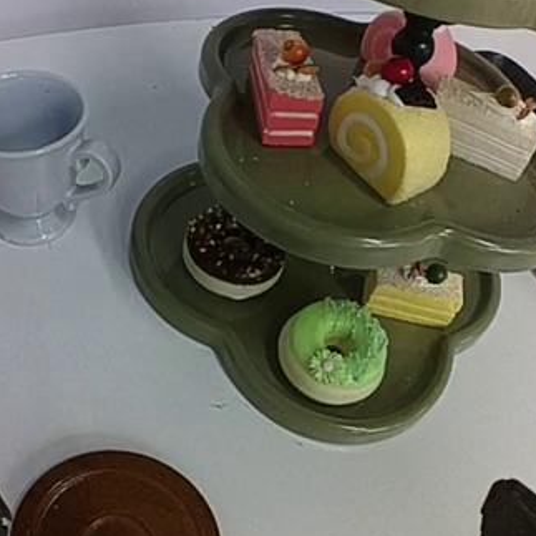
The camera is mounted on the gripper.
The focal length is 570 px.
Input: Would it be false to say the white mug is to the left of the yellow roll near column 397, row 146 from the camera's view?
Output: no
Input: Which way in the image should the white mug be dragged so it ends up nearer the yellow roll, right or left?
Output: right
